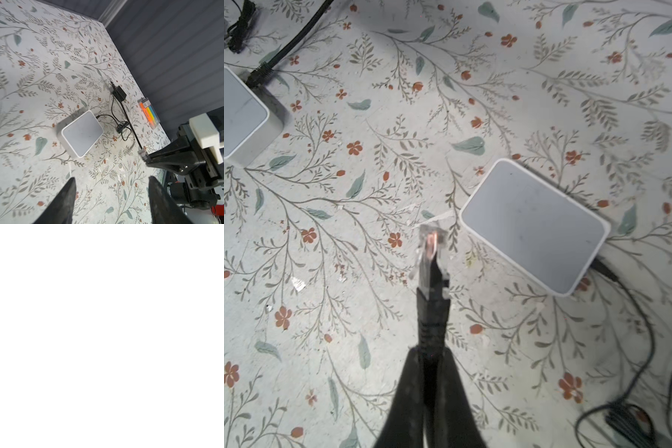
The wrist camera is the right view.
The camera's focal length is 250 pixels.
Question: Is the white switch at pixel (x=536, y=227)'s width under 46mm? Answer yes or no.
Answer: No.

